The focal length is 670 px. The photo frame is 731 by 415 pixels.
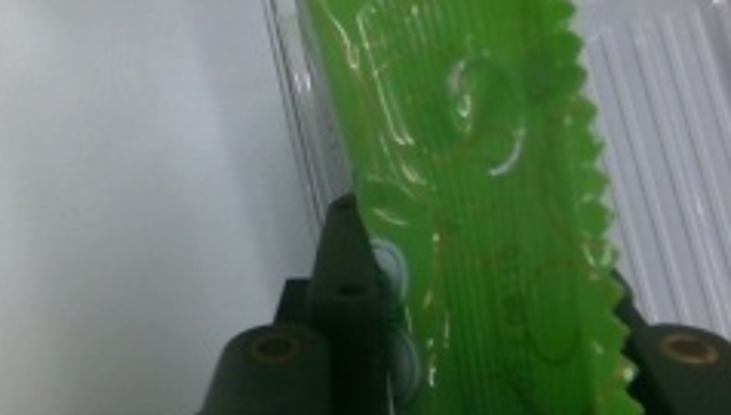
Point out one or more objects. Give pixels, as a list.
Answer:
- green crinkle-edged plastic snack packet [459,146]

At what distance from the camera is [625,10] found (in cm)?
21.3

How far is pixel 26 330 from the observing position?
8.27 inches

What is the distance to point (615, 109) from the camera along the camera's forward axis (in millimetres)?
211

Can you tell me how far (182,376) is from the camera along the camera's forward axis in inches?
8.19

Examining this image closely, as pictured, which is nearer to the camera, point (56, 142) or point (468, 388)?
point (468, 388)

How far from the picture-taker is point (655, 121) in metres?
0.211

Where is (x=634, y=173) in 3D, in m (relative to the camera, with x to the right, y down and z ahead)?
(0.085, -0.011, 0.209)

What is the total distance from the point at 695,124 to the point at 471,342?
0.169 m

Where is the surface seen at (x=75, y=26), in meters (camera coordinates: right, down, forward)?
(-0.093, -0.058, 0.217)

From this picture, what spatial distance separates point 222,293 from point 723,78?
0.174 m

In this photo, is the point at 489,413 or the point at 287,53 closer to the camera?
the point at 489,413

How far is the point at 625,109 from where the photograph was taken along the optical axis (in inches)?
8.30

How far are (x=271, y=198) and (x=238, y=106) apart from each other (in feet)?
0.103

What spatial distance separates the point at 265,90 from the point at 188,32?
1.24 inches

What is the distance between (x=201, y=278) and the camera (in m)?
0.210

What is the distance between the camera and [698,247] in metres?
0.207

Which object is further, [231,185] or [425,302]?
[231,185]
